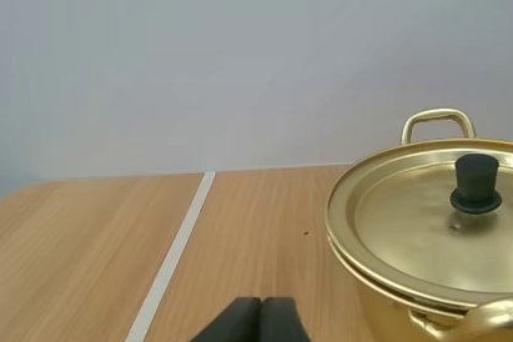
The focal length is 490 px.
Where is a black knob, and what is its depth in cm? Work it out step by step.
Position in the image: (474, 196)
Edges: (476, 154), (476, 214)
Size in pixels = 214 − 154 = 60 px
True size ≈ 3.2 cm
Distance from the camera = focal length × true size ÷ size in pixels = 490 × 3.2 ÷ 60 = 26.1 cm
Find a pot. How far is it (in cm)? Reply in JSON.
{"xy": [486, 250], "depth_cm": 24.0}
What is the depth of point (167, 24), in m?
0.419
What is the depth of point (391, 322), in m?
0.249
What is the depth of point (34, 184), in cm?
51.3
